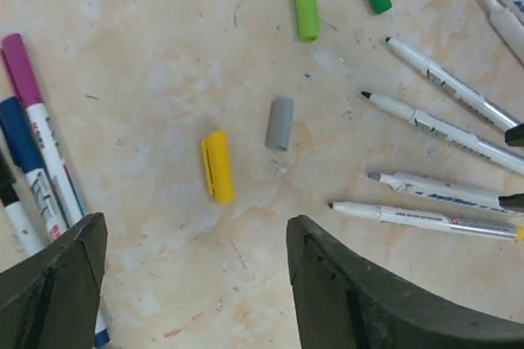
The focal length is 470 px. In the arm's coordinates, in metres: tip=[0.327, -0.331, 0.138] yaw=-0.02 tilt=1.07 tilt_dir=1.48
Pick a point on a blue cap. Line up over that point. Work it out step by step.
Blue cap: at (25, 154)
Spot straight below the gripper: (175, 242)
Gap right in the picture ≈ -0.082 m
Gap up in the picture ≈ 0.045 m
Picture right, in the arm's axes = (cos(yaw), sin(yaw)) = (cos(-0.02), sin(-0.02)) = (1.000, -0.020)
Picture up, in the arm's axes = (-sin(yaw), cos(yaw)) = (0.020, 1.000)
Move = gap right × picture right + gap up × picture up = -0.082 × (1.000, -0.020) + 0.045 × (0.020, 1.000) = (-0.081, 0.047) m
Target = tip + move = (0.327, -0.331) + (-0.081, 0.047) = (0.246, -0.284) m
Length of the move = √((-0.081)² + 0.047²) = 0.094 m
Already lined up (within 0.02 m)? 0.094 ≥ 0.02, so no
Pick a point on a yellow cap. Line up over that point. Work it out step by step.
Yellow cap: at (215, 150)
Spot straight below the gripper: (175, 242)
Gap right in the picture ≈ 0.022 m
Gap up in the picture ≈ 0.051 m
Picture right, in the arm's axes = (cos(yaw), sin(yaw)) = (cos(-0.02), sin(-0.02)) = (1.000, -0.020)
Picture up, in the arm's axes = (-sin(yaw), cos(yaw)) = (0.020, 1.000)
Move = gap right × picture right + gap up × picture up = 0.022 × (1.000, -0.020) + 0.051 × (0.020, 1.000) = (0.023, 0.051) m
Target = tip + move = (0.327, -0.331) + (0.023, 0.051) = (0.350, -0.280) m
Length of the move = √(0.023² + 0.051²) = 0.056 m
Already lined up (within 0.02 m)? 0.056 ≥ 0.02, so no
